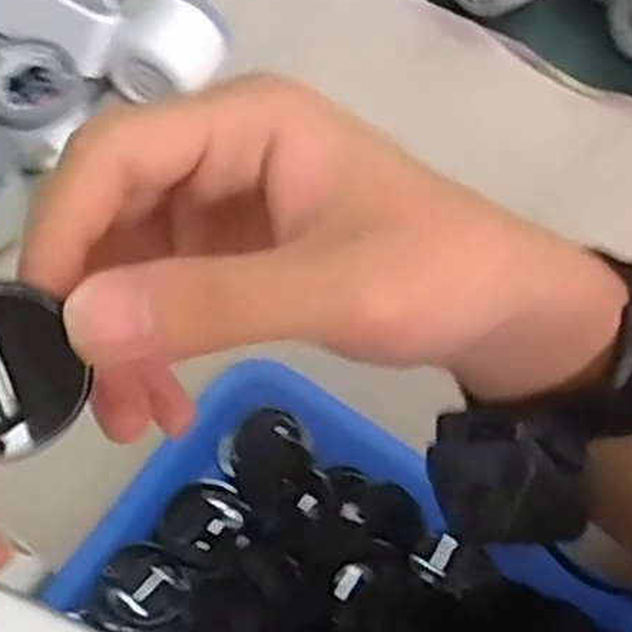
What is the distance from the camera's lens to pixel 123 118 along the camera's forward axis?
0.624ft

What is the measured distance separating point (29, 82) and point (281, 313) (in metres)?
0.34

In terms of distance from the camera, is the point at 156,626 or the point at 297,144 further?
the point at 156,626

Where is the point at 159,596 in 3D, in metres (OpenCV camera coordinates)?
(-0.070, 0.125, 0.390)

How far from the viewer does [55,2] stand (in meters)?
0.48

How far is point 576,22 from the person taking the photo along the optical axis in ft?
2.01

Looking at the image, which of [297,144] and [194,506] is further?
[194,506]

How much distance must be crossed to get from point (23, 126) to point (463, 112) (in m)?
0.28

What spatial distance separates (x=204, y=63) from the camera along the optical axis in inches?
19.81

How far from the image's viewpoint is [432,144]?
1.932ft

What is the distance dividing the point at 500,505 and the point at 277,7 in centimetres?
42.1

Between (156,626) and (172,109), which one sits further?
(156,626)

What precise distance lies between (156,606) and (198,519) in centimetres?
4.3

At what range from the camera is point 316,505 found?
418 mm

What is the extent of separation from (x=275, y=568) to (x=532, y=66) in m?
0.36

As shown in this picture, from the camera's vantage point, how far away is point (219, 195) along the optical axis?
21.0 cm

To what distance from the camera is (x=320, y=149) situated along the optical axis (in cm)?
20.4

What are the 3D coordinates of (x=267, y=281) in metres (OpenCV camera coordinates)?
(-0.011, -0.007, 0.187)

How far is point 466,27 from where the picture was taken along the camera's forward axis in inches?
23.08

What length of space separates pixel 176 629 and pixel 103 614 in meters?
0.03

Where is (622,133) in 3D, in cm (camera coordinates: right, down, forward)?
(18.0, -10.9, 55.2)
